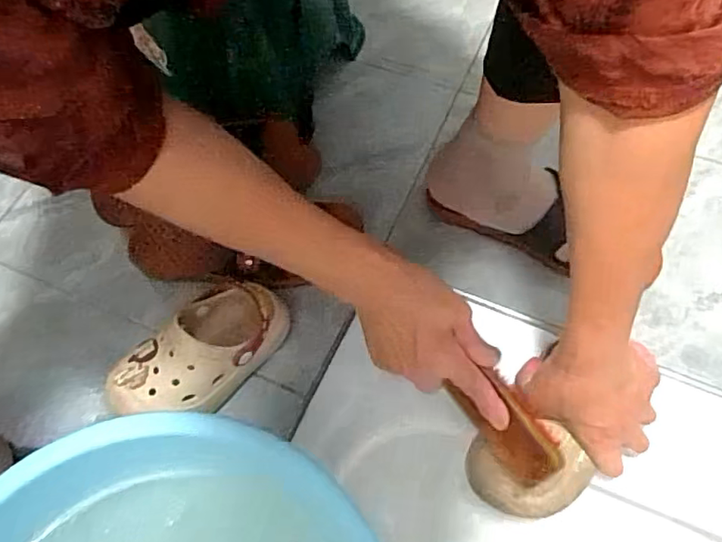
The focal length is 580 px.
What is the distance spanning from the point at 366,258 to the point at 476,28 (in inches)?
18.18

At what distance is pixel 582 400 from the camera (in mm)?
413

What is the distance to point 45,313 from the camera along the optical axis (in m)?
0.587

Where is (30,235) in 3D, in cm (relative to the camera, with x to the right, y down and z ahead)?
(-35.5, -3.9, 61.7)

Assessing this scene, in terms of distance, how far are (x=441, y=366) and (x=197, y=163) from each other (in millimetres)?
209

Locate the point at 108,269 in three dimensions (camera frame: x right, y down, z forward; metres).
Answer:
(-0.268, -0.002, 0.610)

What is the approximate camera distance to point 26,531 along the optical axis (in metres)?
0.407

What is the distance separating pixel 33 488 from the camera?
39.8cm

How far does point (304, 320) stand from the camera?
1.778 feet

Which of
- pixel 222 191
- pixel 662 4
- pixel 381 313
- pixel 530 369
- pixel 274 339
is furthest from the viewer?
pixel 274 339

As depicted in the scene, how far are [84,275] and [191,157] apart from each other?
0.328 metres

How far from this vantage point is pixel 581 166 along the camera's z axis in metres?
0.316

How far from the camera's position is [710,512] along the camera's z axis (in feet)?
1.611

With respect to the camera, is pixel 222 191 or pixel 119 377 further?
pixel 119 377

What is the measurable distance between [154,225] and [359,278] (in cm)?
25.3

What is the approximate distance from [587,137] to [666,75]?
0.053 metres

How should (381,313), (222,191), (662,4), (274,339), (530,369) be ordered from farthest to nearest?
1. (274,339)
2. (530,369)
3. (381,313)
4. (222,191)
5. (662,4)

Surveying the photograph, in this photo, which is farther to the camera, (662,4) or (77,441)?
(77,441)

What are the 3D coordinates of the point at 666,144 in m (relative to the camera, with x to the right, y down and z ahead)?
(0.150, -0.062, 0.284)

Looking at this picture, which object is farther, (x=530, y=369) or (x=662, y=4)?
(x=530, y=369)

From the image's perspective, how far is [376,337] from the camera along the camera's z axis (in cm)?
41.5

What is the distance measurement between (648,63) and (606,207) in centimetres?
8.0

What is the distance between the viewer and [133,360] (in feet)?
1.597
